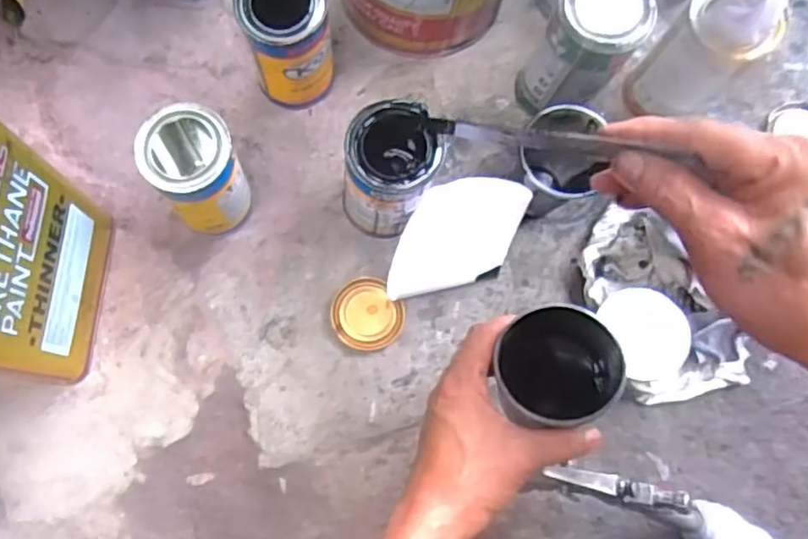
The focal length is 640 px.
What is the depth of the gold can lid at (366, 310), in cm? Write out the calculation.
Endpoints: (366, 277), (366, 352)
True size ≈ 6.8 cm
Size in pixels = 352 - 277 = 75 px
Depth = focal length × true size / size in pixels = 640 × 6.8 / 75 = 58.0 cm
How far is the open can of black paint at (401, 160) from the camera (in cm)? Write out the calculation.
Endpoints: (392, 99), (392, 237)
True size ≈ 11.7 cm
Size in pixels = 237 - 99 = 138 px
Depth = focal length × true size / size in pixels = 640 × 11.7 / 138 = 54.3 cm
